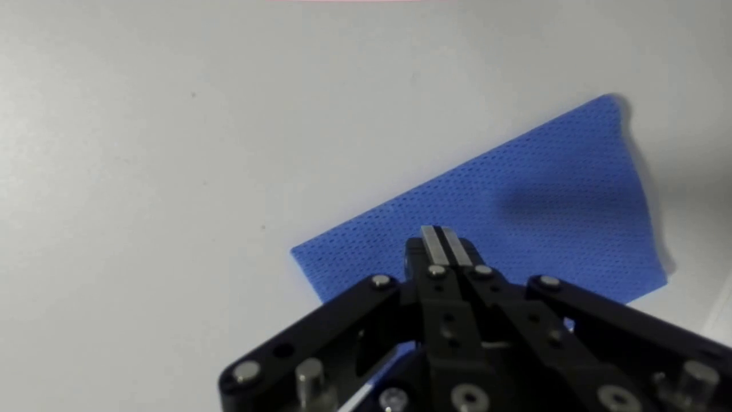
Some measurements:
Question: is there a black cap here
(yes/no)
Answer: No.

Question: In this picture, how far from the camera is the spot at column 652, row 128? Tell me briefly.
Answer: Depth: 24.3 cm.

Question: Guess how far the blue cloth at pixel column 549, row 217 is from the lens. Tell me briefly.
Answer: 24.0 cm, roughly.

